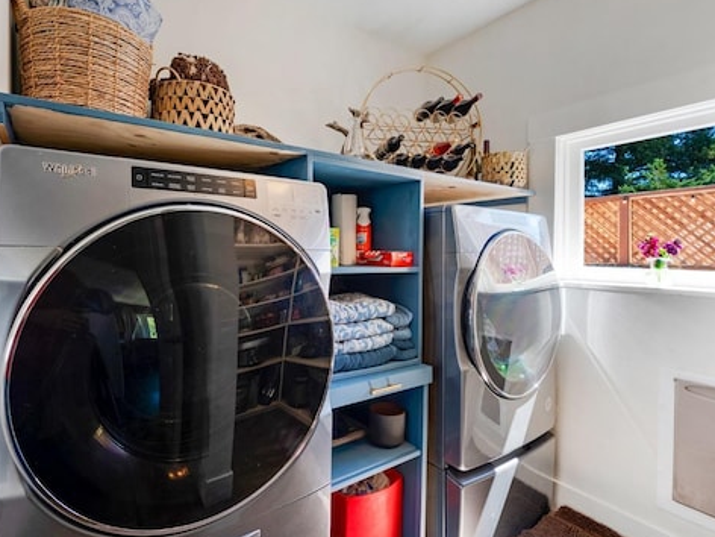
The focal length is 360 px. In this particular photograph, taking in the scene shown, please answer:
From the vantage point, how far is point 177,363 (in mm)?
709

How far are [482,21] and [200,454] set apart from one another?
2.50 m

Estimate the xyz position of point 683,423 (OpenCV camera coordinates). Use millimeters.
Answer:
(1320, 631, 1670)

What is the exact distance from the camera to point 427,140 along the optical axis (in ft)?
6.84

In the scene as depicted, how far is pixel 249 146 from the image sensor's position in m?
0.98

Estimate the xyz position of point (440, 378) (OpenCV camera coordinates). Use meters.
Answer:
(0.31, 0.43, 1.48)

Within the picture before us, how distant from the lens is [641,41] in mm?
1676

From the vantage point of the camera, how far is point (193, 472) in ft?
2.50

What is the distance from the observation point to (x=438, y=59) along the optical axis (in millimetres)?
2373

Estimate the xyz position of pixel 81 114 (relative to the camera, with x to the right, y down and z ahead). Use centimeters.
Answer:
(-62, -35, 72)

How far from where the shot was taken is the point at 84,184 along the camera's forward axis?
611 millimetres

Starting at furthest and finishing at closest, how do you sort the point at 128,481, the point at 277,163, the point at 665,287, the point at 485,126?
the point at 485,126 → the point at 665,287 → the point at 277,163 → the point at 128,481

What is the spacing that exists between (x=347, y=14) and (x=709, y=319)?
2150 mm

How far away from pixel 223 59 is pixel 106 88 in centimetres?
88

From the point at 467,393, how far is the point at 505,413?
0.88ft

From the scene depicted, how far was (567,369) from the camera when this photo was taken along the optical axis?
1959 millimetres

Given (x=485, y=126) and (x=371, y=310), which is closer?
(x=371, y=310)

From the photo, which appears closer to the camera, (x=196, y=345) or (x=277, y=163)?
(x=196, y=345)

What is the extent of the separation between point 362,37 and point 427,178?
3.77 feet

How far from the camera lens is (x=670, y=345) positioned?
66.3 inches

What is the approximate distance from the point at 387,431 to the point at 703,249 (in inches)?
61.5

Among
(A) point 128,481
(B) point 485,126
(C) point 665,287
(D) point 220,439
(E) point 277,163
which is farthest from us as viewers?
(B) point 485,126

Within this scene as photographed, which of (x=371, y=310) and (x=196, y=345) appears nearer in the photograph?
(x=196, y=345)
